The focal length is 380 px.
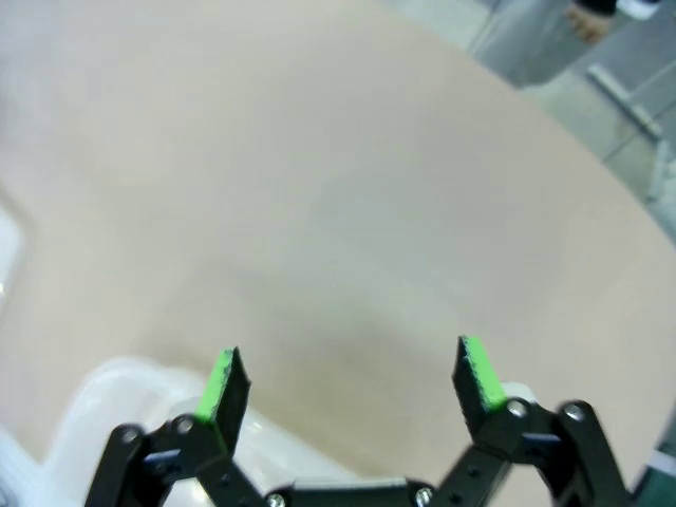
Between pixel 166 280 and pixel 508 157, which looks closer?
pixel 166 280

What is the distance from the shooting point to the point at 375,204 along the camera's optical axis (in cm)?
30.1

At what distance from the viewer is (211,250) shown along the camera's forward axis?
288mm

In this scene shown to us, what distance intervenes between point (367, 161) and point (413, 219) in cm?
6.0

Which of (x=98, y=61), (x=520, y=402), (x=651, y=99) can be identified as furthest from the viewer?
(x=651, y=99)

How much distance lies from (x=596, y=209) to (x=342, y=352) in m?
0.28

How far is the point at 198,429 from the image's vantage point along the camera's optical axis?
10.0 cm

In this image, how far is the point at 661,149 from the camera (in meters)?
1.50

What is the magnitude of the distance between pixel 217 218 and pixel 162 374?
134 millimetres

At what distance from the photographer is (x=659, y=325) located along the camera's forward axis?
31.3 centimetres

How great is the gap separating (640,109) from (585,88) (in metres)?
0.42

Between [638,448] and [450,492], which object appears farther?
[638,448]

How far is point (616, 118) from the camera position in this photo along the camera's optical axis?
1489 millimetres

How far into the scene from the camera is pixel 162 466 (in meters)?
0.09

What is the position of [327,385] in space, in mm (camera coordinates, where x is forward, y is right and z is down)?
(285, -8, 96)

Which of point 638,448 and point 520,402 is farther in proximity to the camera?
point 638,448

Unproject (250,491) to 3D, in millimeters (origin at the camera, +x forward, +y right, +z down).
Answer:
(76, -20, 53)

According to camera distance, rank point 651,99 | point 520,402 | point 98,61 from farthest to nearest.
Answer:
point 651,99
point 98,61
point 520,402

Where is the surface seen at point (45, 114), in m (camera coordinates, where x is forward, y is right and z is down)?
(0.287, -0.295, -0.148)

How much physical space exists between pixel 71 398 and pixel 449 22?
1.64m

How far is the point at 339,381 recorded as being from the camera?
0.29m

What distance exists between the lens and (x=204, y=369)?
28.0 centimetres

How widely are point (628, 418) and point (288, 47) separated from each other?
19.98 inches
